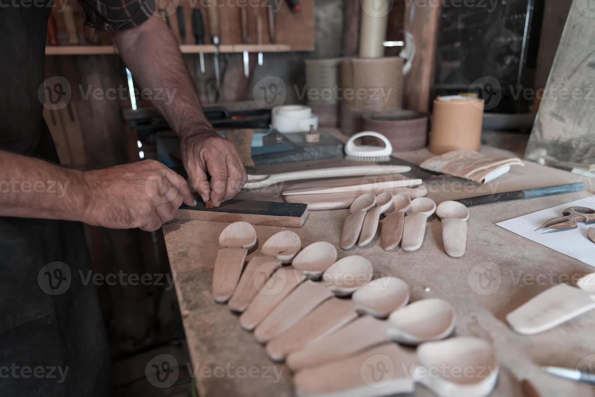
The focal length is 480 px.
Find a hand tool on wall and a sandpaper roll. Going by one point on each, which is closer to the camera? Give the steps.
Hand tool on wall: at (245, 39), depth ≈ 121.2 cm
Sandpaper roll: at (398, 129), depth ≈ 92.0 cm
Compare the depths: 92.0 < 121.2
Answer: sandpaper roll
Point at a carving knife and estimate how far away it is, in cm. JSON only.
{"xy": [198, 34], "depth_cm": 114.0}
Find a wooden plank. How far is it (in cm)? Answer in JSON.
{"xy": [248, 213], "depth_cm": 63.3}
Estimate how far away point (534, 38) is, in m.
0.934
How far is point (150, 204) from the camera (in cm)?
57.6
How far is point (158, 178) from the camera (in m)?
0.588
